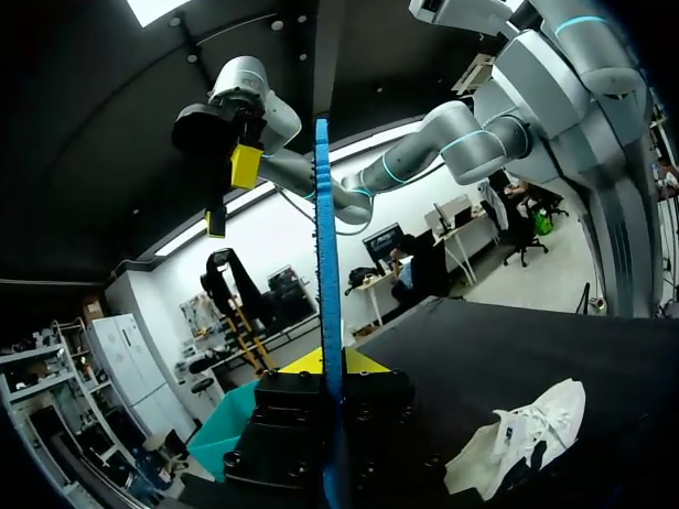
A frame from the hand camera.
distance from camera to the spot at (514,247) (feet) ... 9
the spot at (302,311) z distance from camera (feet) ... 9
more remote of the spot at (166,240) and the spot at (254,126) ... spot at (166,240)
